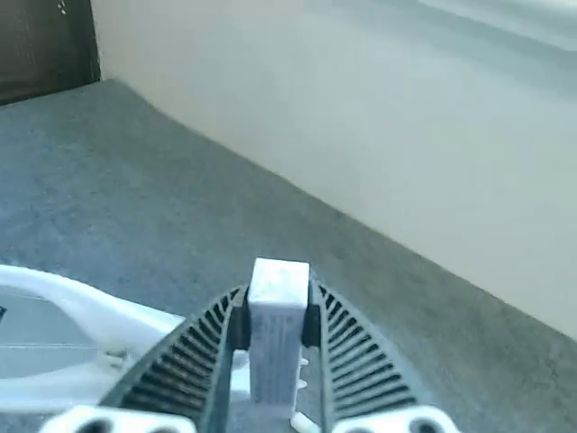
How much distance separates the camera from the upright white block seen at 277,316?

From the lens, the upright white block seen at 277,316 is about 12.3 cm away.

